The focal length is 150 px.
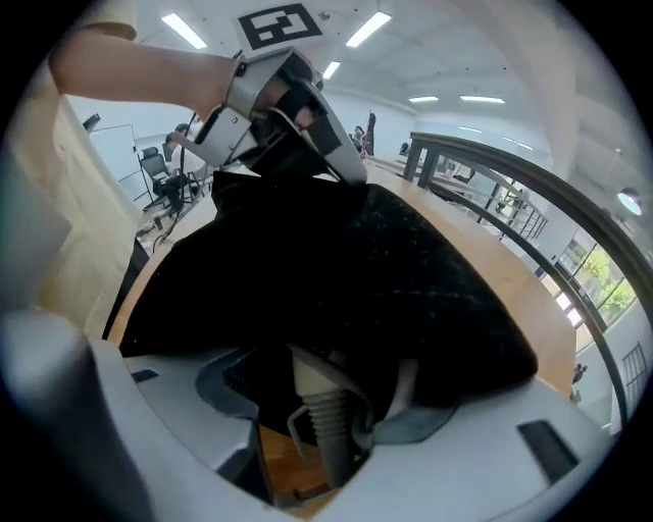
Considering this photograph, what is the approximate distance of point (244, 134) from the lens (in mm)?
97

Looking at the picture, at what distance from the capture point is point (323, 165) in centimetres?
13.3

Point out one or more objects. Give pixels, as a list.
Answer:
- bag (337, 275)

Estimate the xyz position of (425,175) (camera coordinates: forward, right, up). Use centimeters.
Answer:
(66.9, 52.1, 42.9)

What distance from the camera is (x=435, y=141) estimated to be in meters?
0.540

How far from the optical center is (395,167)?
1.286 m

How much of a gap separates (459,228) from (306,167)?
1.325 feet

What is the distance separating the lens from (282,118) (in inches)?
3.73

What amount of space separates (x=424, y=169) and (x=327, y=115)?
0.840 m

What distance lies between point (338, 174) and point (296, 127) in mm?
56

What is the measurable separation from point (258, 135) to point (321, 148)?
0.059 meters

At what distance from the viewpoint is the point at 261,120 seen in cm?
9.9

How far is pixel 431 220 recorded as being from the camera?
329 millimetres

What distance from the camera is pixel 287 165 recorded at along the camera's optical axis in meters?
0.141

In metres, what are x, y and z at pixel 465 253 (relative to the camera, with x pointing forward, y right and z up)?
(0.238, 0.268, 0.009)
